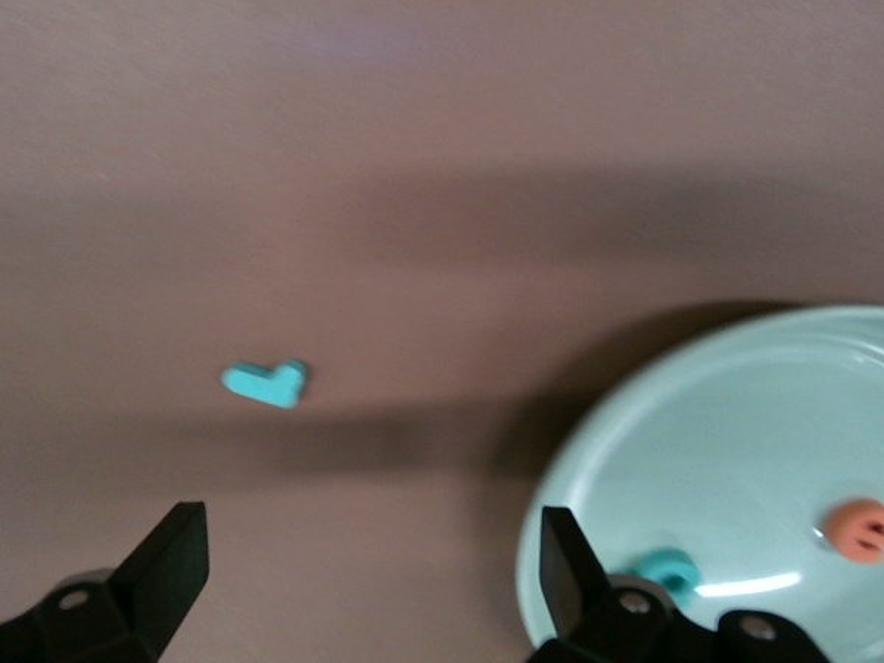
- Sideways adjustment for the green plate near (706, 441), in centimetres? Roughly is fine. Reply in plain English.
- My estimate is 12 centimetres right.
- how far in front of the tool tip is the green plate near (706, 441), along the approach
I need it in centimetres. Roughly is fine. Reply in plain English.
- Approx. 5 centimetres.
